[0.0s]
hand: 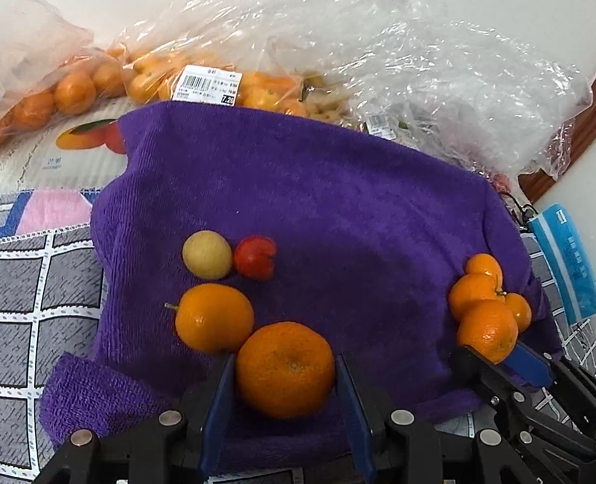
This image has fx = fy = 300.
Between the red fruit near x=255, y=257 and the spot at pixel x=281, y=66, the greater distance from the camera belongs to the spot at pixel x=281, y=66.
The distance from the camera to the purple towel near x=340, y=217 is 21.0 centimetres.
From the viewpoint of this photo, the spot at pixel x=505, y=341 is 14.0 centimetres away.
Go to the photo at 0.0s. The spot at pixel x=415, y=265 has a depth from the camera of 21.1 centimetres.
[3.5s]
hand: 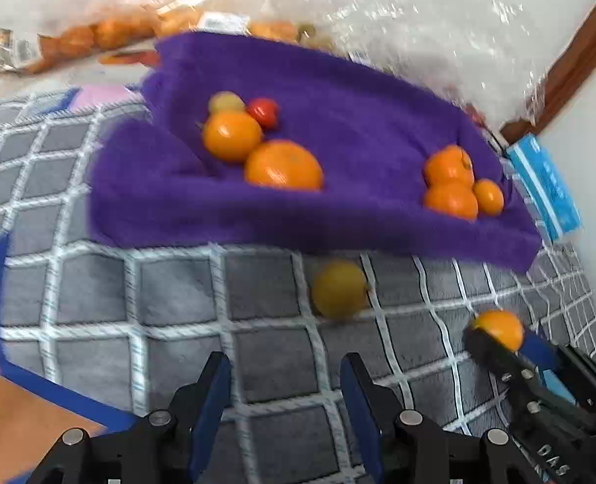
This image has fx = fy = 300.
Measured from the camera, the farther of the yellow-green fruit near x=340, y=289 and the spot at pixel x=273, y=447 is the yellow-green fruit near x=340, y=289.
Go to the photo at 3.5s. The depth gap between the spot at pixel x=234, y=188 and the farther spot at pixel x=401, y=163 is 12.2 centimetres.
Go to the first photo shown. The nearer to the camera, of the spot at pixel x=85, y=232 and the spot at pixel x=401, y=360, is the spot at pixel x=85, y=232.
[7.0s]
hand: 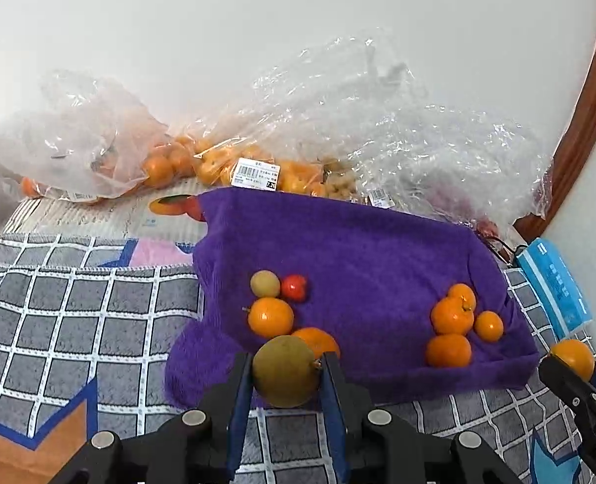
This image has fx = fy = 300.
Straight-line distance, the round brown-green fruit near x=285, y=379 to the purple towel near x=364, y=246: 25.7 centimetres.
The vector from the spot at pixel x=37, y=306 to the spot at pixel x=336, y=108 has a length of 39.2 centimetres.
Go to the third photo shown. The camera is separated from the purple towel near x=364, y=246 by 34.0 centimetres.
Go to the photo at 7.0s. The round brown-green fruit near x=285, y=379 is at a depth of 9.9 centimetres.
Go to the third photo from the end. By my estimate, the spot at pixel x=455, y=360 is 14.3 centimetres from the camera.
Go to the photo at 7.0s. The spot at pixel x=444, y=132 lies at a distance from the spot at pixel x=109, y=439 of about 40.6 centimetres.
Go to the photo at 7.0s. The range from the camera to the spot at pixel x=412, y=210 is 37.0 centimetres.
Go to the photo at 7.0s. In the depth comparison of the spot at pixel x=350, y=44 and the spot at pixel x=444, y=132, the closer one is the spot at pixel x=350, y=44.
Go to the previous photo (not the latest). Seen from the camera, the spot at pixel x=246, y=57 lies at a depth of 23.5 centimetres.
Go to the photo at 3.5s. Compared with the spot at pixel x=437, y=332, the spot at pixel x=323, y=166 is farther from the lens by 3.9 centimetres.
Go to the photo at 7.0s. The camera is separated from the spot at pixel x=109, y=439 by 5.5 centimetres.
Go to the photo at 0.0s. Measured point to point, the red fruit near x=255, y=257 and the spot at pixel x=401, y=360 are 10.2 centimetres apart.
